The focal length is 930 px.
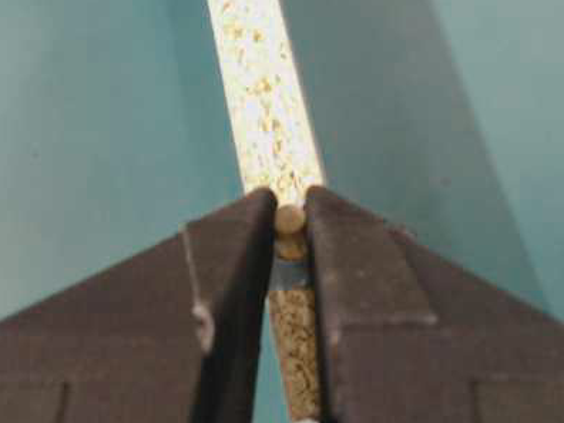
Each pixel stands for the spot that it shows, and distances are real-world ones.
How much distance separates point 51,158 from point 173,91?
0.036 metres

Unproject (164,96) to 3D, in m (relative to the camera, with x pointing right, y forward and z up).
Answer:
(-0.031, 0.249, 0.031)

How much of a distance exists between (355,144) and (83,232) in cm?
7.2

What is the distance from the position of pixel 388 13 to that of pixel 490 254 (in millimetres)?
74

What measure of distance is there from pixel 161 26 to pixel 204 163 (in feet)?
0.153

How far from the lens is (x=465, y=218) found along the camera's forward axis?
0.717 ft

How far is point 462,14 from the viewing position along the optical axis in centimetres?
24.3

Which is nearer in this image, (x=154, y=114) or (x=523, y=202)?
(x=523, y=202)

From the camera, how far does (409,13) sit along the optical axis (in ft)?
0.807

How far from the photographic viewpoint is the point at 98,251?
0.762 feet

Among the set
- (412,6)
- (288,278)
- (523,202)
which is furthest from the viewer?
(412,6)

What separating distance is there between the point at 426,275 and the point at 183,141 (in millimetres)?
145

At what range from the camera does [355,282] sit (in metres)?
0.101

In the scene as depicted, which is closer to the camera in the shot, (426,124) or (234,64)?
(234,64)

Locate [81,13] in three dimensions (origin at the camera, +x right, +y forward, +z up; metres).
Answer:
(-0.057, 0.266, 0.057)

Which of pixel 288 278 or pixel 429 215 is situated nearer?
pixel 288 278

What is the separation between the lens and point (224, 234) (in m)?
0.122

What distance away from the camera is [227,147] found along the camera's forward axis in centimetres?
23.9

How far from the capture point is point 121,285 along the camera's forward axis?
0.101 meters

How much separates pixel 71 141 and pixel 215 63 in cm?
4.4

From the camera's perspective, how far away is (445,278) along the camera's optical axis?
0.103 metres

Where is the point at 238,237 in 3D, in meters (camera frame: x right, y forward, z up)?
(-0.006, 0.121, -0.003)

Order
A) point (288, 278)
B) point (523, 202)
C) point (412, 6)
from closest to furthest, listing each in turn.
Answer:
point (288, 278)
point (523, 202)
point (412, 6)
